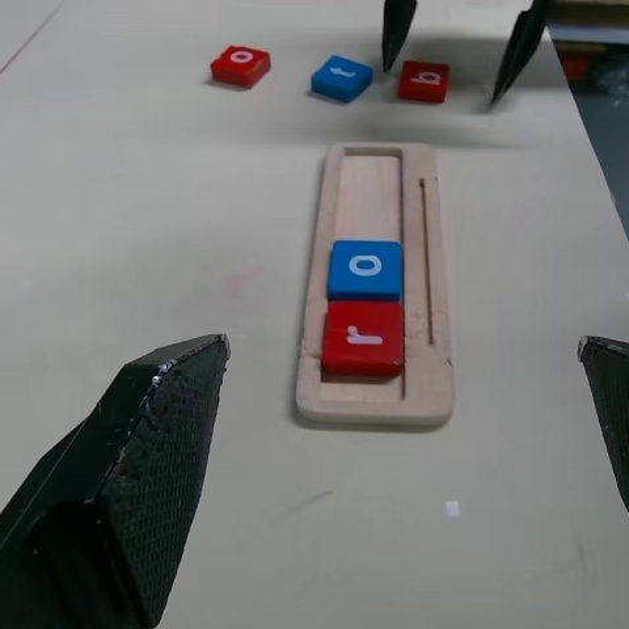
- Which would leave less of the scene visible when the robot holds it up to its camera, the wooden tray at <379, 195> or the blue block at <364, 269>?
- the wooden tray
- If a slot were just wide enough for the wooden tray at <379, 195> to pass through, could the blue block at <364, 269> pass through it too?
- yes
